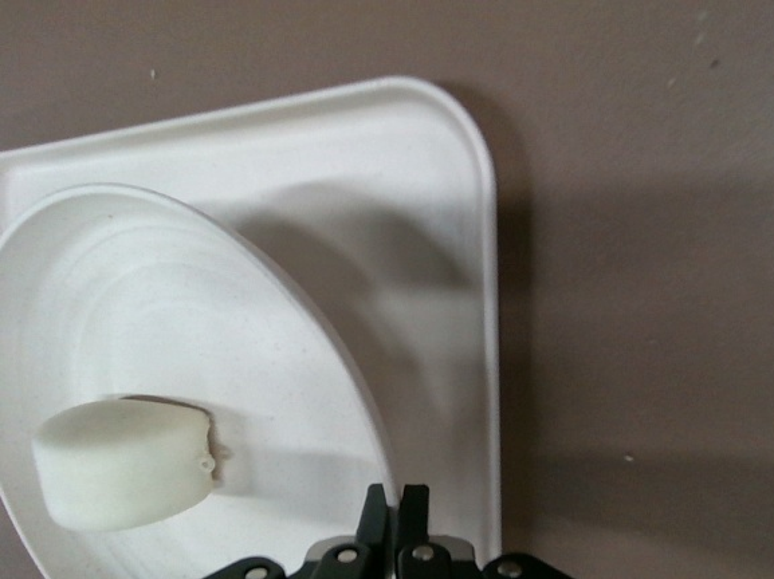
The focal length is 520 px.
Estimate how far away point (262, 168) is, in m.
0.206
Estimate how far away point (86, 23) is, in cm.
24.2
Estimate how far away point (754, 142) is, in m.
0.131
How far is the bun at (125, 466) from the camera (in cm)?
19.2
